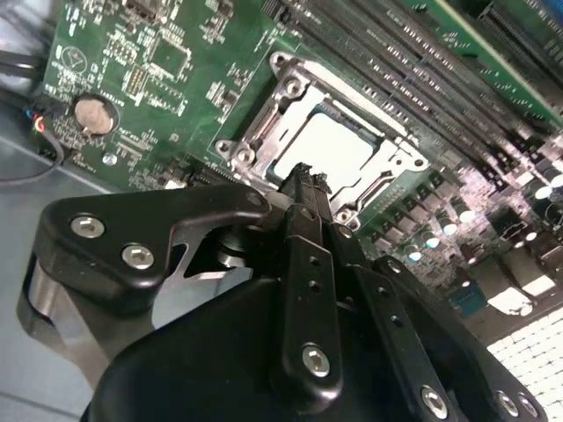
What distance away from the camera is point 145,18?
148mm

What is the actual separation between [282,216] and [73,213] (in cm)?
6.5

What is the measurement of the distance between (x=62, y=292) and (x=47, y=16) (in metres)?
0.17

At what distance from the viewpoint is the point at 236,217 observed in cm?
10.1

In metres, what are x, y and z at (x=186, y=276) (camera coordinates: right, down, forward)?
(-0.027, 0.019, 0.099)

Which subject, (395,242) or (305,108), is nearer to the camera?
(305,108)

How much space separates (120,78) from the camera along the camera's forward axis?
0.580 feet

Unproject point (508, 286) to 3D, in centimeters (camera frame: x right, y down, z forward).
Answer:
(13.8, 4.7, 21.0)

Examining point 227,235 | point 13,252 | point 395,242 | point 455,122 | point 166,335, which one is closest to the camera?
point 166,335

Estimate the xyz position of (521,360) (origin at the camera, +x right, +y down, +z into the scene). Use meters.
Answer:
(0.146, 0.092, 0.209)

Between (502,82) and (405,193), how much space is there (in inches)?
3.05

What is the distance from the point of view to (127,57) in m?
0.17

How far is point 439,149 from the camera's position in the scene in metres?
0.19

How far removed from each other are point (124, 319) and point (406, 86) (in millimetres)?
160

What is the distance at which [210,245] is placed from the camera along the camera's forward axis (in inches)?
4.21

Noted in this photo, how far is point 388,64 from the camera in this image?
0.16 m

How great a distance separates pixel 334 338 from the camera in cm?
7.0

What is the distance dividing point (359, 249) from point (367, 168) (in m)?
0.09

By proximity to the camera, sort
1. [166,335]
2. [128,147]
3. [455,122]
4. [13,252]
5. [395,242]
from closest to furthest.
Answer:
[166,335] → [13,252] → [455,122] → [128,147] → [395,242]

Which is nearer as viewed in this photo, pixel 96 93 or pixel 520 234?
pixel 96 93

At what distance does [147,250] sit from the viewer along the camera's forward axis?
2.88 inches

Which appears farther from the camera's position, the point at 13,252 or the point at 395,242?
the point at 395,242

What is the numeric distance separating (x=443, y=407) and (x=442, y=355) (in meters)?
0.03
